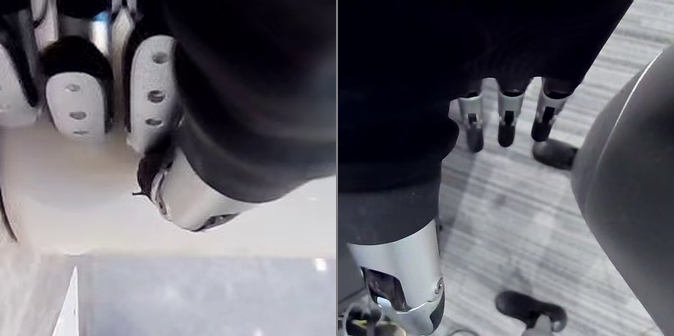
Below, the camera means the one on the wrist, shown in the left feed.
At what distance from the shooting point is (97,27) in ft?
0.269

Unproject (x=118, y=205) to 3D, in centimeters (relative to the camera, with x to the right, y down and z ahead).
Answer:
(-1.6, 1.2, 12.0)

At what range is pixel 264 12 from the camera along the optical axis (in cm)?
4.8

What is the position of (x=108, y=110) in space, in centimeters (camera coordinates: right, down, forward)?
(-1.6, -1.5, 9.8)

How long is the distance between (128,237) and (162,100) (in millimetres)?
54

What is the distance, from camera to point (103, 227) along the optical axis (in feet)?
0.402

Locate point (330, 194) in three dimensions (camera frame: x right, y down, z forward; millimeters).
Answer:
(49, 8, 123)

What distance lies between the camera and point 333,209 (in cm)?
12.6

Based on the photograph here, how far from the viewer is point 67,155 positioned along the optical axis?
0.115 meters

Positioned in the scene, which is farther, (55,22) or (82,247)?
(82,247)

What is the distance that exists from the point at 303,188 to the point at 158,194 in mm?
48

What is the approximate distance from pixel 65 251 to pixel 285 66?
10.3 cm

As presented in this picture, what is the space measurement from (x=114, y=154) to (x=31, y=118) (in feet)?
0.092

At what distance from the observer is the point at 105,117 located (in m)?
0.100

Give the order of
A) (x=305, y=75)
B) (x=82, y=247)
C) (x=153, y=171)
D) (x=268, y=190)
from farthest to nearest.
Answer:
(x=82, y=247), (x=153, y=171), (x=268, y=190), (x=305, y=75)

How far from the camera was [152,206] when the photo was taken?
4.80 inches

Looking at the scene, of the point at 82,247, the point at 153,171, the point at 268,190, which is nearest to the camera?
the point at 268,190

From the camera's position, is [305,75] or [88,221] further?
[88,221]

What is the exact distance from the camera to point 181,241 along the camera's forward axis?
4.99 inches

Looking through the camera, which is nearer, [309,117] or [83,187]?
[309,117]

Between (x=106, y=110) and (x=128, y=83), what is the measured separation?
14 mm

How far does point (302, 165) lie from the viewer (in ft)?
0.208
